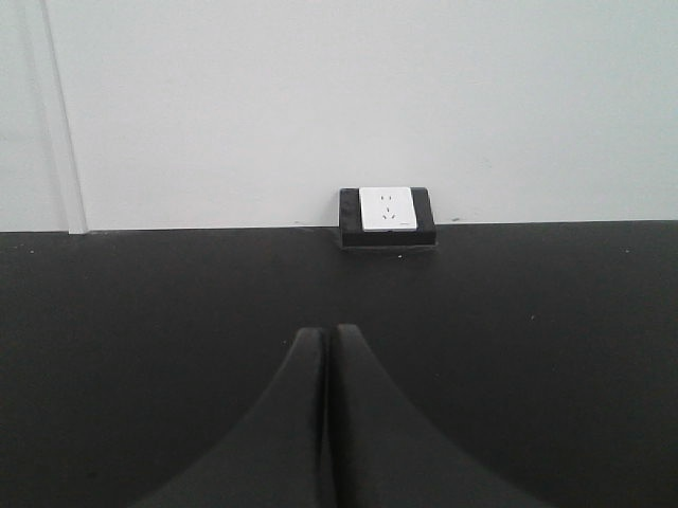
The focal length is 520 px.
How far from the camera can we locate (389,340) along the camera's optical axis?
0.547 metres

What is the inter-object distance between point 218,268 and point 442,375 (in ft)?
1.094

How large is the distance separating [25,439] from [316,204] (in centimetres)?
52.2

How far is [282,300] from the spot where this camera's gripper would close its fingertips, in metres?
0.503

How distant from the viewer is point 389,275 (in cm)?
68.8

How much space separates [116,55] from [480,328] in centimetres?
60.9

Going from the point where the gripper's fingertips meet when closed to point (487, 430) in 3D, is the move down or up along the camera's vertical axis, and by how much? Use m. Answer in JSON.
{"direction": "down", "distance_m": 0.140}

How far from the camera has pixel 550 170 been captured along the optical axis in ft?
2.827

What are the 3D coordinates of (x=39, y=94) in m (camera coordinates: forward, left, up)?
(0.774, 0.424, 0.199)

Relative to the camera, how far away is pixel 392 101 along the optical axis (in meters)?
0.798

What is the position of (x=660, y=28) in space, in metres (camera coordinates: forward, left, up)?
(0.780, -0.495, 0.300)

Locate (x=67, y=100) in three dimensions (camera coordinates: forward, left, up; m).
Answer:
(0.779, 0.386, 0.193)

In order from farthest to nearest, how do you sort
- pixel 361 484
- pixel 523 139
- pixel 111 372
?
1. pixel 523 139
2. pixel 111 372
3. pixel 361 484

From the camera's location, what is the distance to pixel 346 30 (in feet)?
2.481

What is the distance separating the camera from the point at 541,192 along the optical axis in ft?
2.870

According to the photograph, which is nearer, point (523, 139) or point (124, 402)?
point (124, 402)

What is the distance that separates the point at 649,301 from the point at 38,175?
88.3cm

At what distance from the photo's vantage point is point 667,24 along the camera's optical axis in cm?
77.9

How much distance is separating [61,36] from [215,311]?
469 mm

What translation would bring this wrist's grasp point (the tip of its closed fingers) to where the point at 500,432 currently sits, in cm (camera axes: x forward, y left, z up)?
(32.3, -14.6, -14.1)

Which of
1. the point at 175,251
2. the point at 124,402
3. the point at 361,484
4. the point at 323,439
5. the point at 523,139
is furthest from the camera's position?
the point at 523,139

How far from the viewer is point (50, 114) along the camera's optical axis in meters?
0.786

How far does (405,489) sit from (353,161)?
0.778 m

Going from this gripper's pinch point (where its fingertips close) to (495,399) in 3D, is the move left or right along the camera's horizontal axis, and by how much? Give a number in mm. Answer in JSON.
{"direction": "right", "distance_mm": 153}

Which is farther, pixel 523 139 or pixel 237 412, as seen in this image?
pixel 523 139

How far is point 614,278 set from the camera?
0.702m
